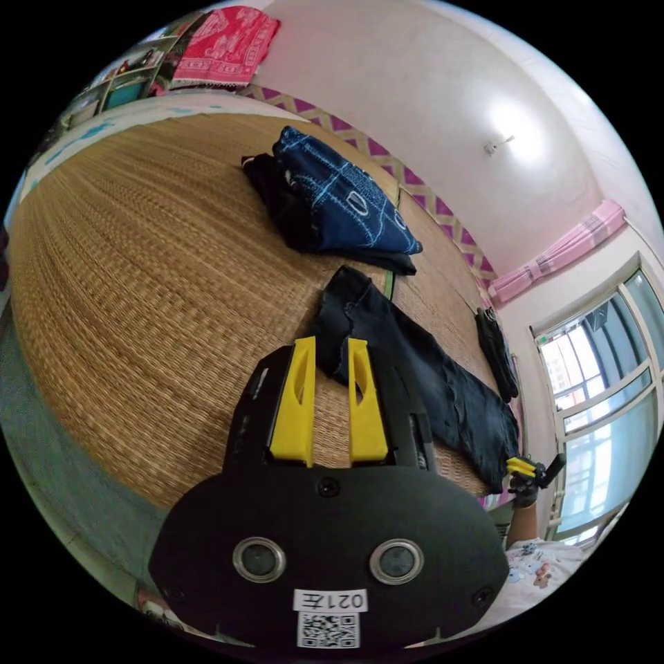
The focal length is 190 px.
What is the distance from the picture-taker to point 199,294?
17.7 cm

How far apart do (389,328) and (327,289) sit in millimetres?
129

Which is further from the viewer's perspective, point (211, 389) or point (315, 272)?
point (315, 272)

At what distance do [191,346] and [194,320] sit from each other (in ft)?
0.09

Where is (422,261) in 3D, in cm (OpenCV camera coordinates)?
(33.6, -29.8, 67.1)

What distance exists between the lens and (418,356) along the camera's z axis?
0.37 m

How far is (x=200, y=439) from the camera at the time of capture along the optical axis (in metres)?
0.13

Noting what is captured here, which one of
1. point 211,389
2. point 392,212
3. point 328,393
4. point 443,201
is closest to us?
point 211,389

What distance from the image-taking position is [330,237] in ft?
0.81

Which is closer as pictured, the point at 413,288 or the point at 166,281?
the point at 166,281

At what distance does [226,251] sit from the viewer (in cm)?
21.2

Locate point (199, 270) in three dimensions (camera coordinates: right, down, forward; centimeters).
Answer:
(-15.7, -7.8, 18.5)

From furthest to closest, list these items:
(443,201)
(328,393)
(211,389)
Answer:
(443,201), (328,393), (211,389)

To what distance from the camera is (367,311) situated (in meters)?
0.31

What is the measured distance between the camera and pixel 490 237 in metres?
1.45

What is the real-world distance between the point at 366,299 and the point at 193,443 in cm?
29.1

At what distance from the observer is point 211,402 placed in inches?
5.97

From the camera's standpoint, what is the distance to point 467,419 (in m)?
0.40

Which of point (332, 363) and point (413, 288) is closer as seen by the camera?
point (332, 363)

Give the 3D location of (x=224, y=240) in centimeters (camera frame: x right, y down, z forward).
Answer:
(-14.8, -13.0, 21.5)

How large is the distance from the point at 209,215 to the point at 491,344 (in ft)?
3.16

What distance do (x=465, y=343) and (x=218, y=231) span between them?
75.6 centimetres

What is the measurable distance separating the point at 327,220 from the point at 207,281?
0.17m
